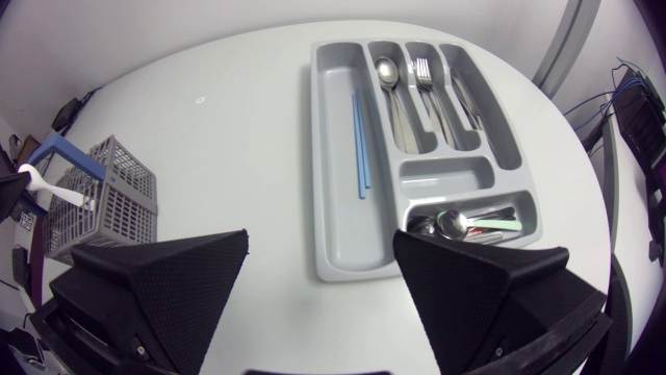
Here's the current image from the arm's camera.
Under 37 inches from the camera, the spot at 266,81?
yep

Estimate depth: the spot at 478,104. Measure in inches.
12.6 inches

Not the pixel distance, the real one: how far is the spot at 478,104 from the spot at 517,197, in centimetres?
17.2 centimetres

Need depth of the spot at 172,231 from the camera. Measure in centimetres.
28.4 centimetres

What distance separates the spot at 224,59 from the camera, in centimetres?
47.3 centimetres

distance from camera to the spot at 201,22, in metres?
0.491 metres

